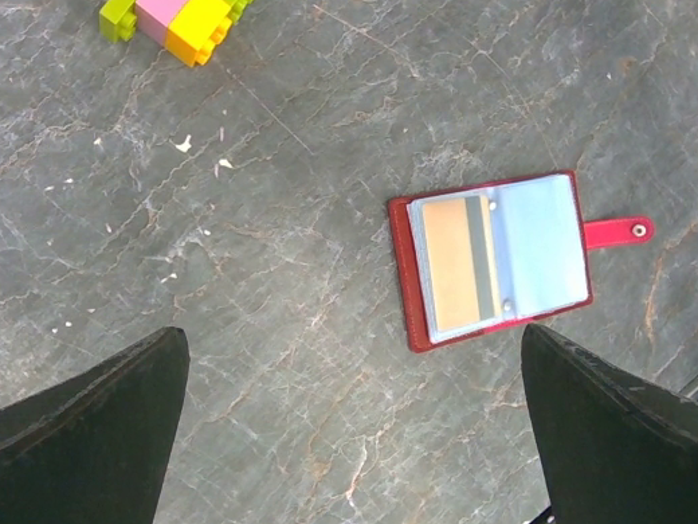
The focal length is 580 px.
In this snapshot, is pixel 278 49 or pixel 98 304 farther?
pixel 278 49

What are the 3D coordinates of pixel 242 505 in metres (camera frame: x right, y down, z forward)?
(-0.065, 0.148, 0.351)

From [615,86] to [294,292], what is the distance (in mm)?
307

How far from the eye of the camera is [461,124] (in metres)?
0.404

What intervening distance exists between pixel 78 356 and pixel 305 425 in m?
0.139

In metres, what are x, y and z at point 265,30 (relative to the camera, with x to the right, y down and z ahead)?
(-0.051, -0.141, 0.354)

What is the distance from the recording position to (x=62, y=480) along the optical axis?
8.7cm

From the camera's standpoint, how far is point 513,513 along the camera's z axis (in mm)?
424

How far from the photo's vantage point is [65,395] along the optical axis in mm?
98

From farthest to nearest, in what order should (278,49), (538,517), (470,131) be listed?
(538,517)
(470,131)
(278,49)

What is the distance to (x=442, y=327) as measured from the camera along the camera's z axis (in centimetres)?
38.9

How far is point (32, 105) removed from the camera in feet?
1.014

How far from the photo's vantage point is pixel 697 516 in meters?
0.070

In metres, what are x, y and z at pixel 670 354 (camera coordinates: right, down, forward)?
(0.271, 0.077, 0.481)

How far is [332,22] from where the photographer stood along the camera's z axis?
36.9 centimetres

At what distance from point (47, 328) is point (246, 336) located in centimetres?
10.7

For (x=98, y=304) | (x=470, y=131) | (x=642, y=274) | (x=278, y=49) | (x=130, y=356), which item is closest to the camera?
(x=130, y=356)

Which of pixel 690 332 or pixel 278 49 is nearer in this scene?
pixel 278 49

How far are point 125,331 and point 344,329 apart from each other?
5.16 inches

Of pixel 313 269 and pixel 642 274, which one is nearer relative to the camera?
pixel 313 269

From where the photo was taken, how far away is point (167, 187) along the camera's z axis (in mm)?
334

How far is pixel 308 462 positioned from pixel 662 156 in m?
0.374

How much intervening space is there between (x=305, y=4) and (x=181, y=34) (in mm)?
93
